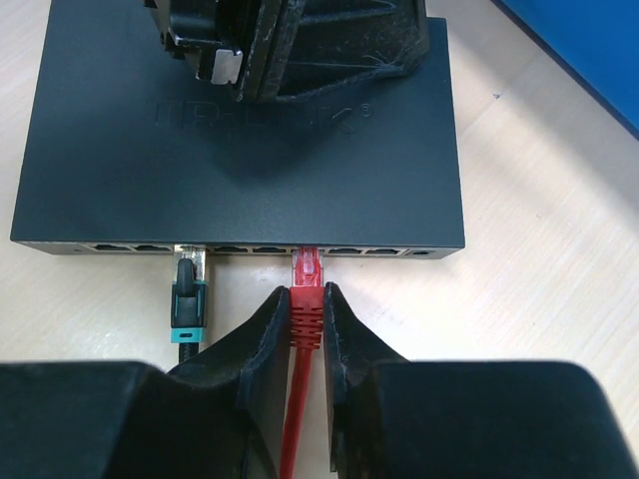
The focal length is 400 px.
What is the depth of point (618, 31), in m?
0.157
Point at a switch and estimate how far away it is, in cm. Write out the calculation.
Position in the image: (251, 170)
Edge pixels: (28, 125), (455, 131)
Span in the image = sqrt((455 - 28)^2 + (131 - 125)^2) = 427 px
Physical span: about 15.8 cm
Distance from the camera = focal length * physical span / span in the image = 400 * 15.8 / 427 = 14.8 cm
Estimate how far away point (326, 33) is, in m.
0.115
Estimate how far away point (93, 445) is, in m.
0.030
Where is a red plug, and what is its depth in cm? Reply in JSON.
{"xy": [307, 272], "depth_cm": 14.4}
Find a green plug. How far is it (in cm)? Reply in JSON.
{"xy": [187, 300], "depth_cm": 13.7}
